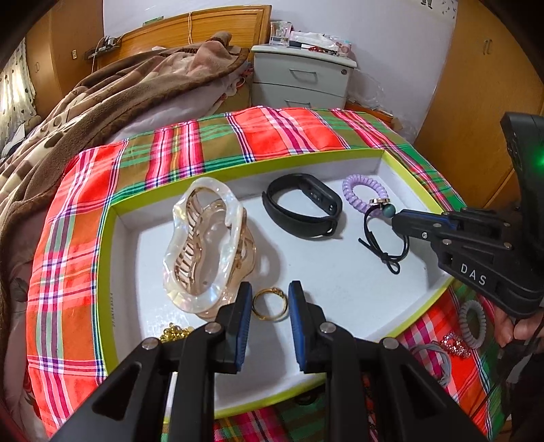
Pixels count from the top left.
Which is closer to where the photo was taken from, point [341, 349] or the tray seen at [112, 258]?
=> point [341, 349]
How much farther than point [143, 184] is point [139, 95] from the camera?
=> approximately 0.168 m
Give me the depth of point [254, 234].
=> approximately 0.159 m
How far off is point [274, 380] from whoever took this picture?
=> approximately 0.101 m
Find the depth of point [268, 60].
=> approximately 0.601 m
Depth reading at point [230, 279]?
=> approximately 0.109 m
